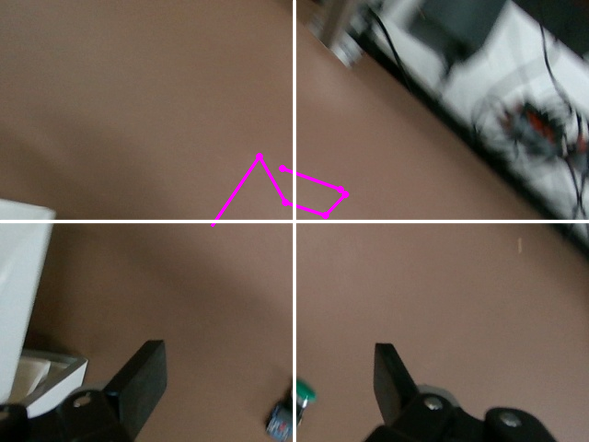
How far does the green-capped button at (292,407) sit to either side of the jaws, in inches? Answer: 0.3 to the right
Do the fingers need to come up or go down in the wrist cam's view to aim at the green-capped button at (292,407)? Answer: down
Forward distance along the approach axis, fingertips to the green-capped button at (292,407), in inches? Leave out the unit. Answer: 12.0
